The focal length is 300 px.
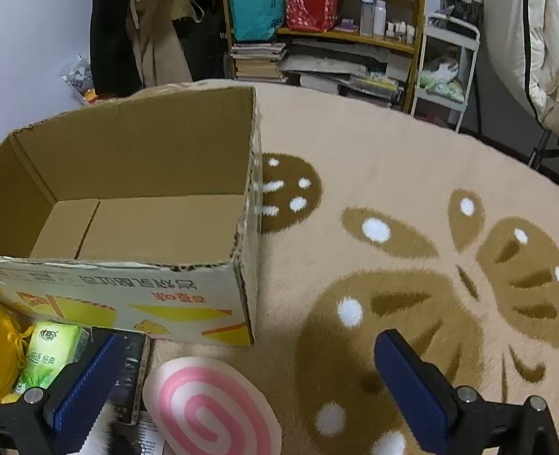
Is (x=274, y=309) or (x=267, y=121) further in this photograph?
(x=267, y=121)

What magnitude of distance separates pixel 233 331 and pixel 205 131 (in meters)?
0.149

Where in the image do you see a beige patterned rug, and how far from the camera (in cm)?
(443, 264), 23.1 cm

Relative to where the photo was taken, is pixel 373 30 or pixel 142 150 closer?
pixel 142 150

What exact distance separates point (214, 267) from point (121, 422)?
143 millimetres

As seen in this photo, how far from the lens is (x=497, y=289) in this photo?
0.691ft

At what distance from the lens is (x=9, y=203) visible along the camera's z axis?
0.195m

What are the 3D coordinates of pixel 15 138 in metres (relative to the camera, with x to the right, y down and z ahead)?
(-0.252, -0.094, 0.192)

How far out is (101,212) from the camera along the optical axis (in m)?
0.262

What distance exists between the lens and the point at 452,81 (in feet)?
2.707

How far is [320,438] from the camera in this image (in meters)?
0.150

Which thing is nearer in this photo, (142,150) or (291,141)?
(142,150)

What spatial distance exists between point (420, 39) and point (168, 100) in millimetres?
940

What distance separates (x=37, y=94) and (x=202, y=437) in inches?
50.99

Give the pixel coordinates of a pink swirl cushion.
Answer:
(213, 422)

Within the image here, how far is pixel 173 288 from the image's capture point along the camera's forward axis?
0.387 ft

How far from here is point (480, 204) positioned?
0.928 feet

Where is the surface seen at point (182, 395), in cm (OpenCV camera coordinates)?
(-4.6, 8.1, 12.1)

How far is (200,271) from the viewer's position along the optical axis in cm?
10.6

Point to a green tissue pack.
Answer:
(52,350)
